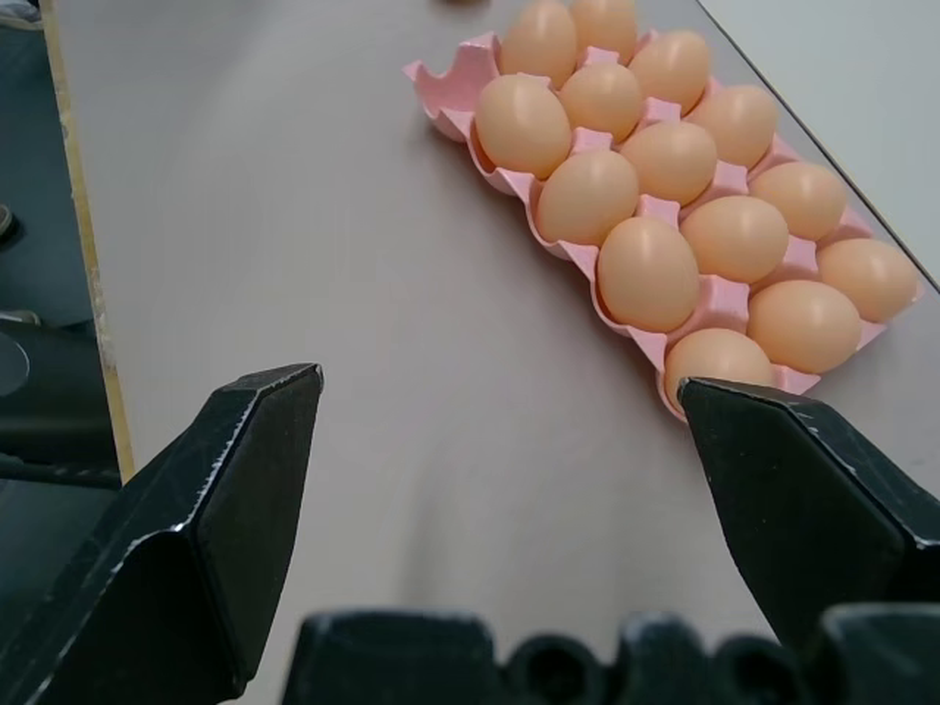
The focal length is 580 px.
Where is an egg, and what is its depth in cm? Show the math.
Pixel: (648, 275)
Edge pixels: (648, 218), (648, 329)
Span in pixels = 329 - 218 = 111 px
Actual span: about 4.4 cm
Distance from the camera = focal length * actual span / span in pixels = 580 * 4.4 / 111 = 23.0 cm
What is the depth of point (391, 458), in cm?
22.0
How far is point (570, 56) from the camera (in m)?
0.29
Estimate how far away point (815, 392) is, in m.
0.26
